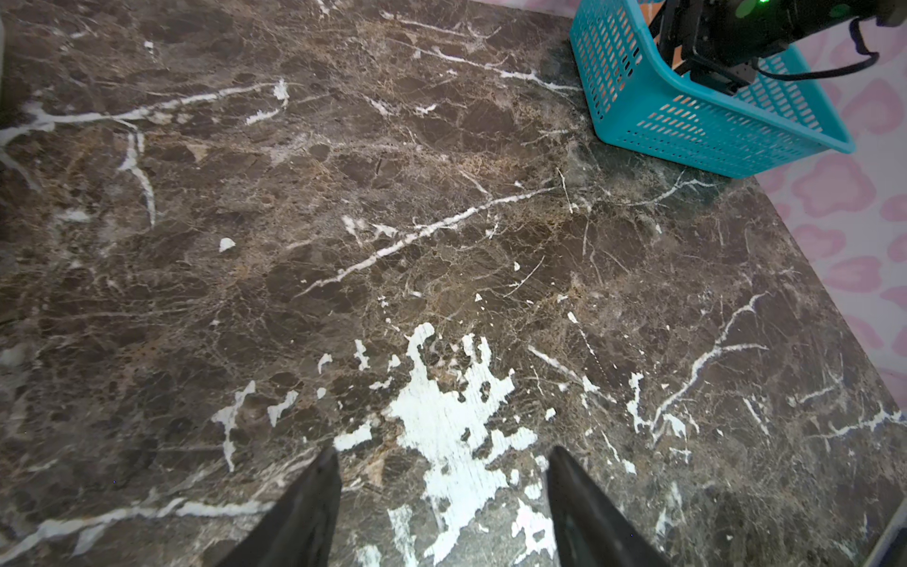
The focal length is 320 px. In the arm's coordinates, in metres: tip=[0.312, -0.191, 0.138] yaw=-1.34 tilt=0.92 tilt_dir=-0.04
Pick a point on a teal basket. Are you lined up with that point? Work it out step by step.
Teal basket: pixel (688, 123)
Where the gripper would land if it went straight down: (372, 448)
Error right in the image ≈ 0.315 m
Error up in the image ≈ 0.301 m
Image right, in the arm's axes = (cos(yaw), sin(yaw)) = (cos(-1.34), sin(-1.34)) = (0.229, -0.973)
Image up, in the arm's axes = (-sin(yaw), cos(yaw)) = (0.973, 0.229)
Move = error right × image right + error up × image up = 0.315 × (0.229, -0.973) + 0.301 × (0.973, 0.229) = (0.365, -0.238) m
Goal = tip + move = (0.312, -0.191) + (0.365, -0.238) = (0.677, -0.429) m
Distance to move = √(0.365² + (-0.238)²) = 0.436 m
Lined up (within 0.02 m)? 0.436 ≥ 0.02, so no
